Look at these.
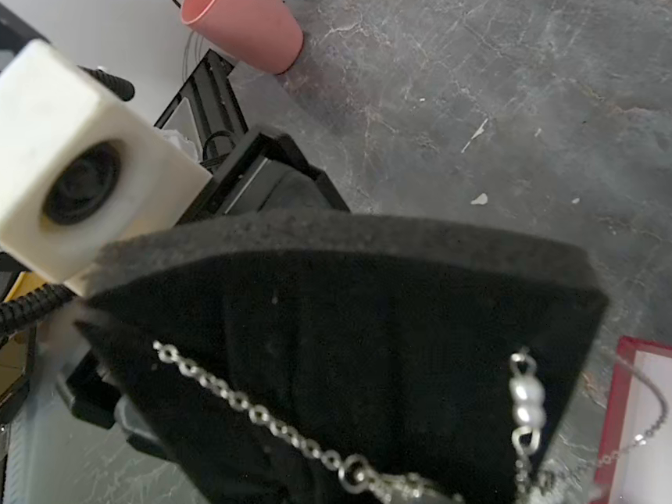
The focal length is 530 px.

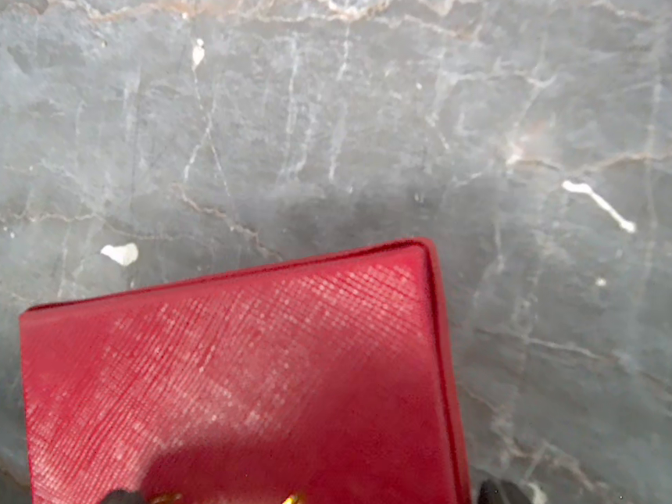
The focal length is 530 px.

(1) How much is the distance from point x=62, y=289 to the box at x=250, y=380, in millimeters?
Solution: About 82 millimetres, straight-line.
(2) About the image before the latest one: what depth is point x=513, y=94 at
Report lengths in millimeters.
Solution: Looks like 334 millimetres.
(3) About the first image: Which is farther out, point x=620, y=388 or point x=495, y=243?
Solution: I'd go with point x=620, y=388.
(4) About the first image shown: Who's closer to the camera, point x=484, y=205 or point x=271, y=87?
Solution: Point x=484, y=205 is closer.
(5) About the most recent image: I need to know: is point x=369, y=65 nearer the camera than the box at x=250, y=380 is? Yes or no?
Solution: no
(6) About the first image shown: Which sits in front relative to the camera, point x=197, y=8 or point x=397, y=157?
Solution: Point x=397, y=157 is closer to the camera.
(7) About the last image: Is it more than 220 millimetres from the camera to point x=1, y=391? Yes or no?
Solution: no
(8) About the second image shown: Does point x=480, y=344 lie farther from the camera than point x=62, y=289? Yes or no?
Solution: no
